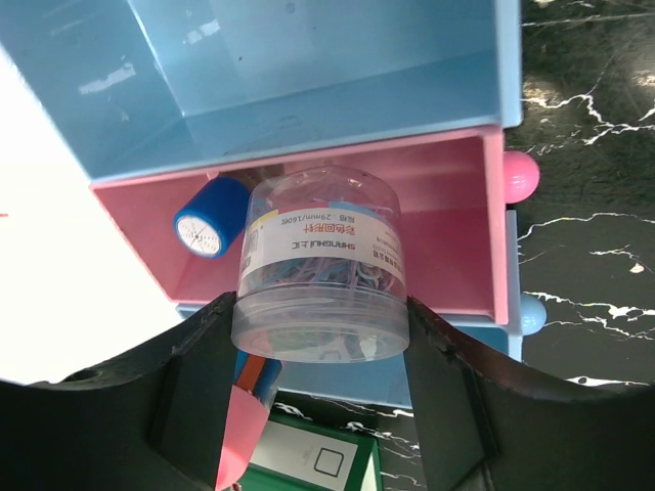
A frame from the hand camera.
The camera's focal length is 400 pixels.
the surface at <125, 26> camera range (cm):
18.3
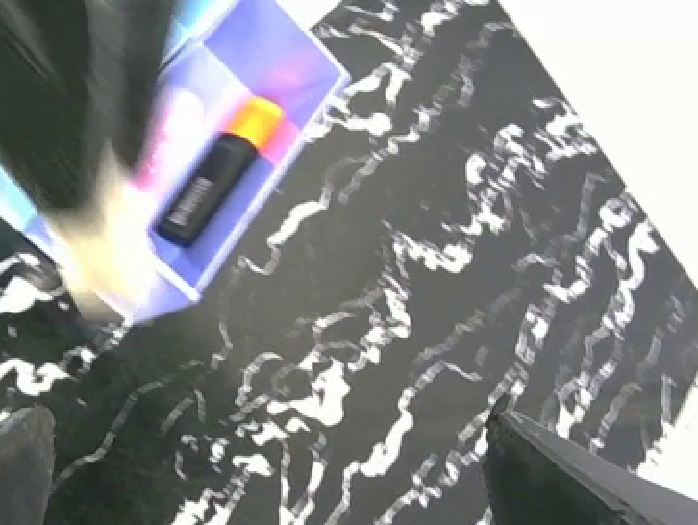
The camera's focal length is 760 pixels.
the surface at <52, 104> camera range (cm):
12.1
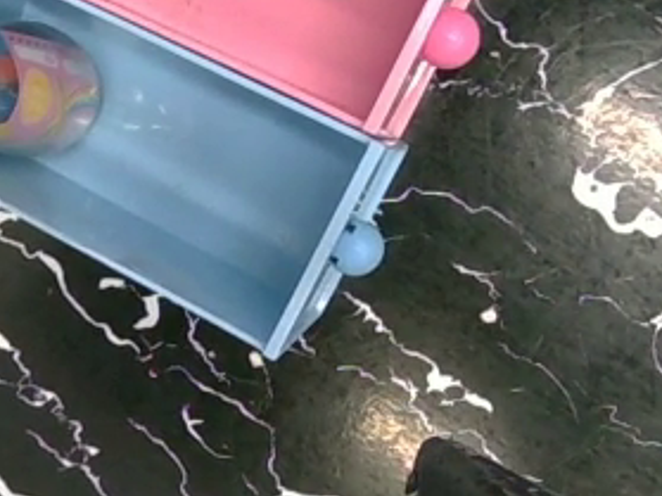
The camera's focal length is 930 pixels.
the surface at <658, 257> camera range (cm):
34.7
